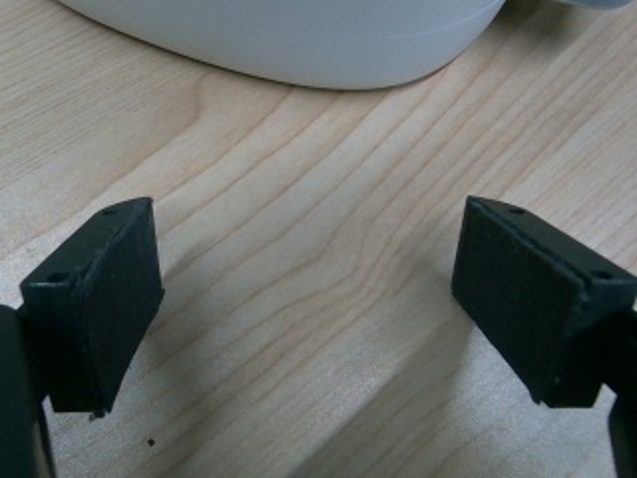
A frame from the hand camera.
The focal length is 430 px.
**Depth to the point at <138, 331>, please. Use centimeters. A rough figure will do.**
approx. 8 centimeters

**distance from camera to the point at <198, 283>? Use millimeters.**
approx. 103 millimeters

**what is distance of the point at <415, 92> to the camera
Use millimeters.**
approx. 135 millimeters

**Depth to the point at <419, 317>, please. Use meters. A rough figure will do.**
approx. 0.11 meters

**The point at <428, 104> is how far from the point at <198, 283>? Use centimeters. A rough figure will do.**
approx. 9 centimeters

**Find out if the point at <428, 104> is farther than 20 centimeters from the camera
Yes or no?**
no

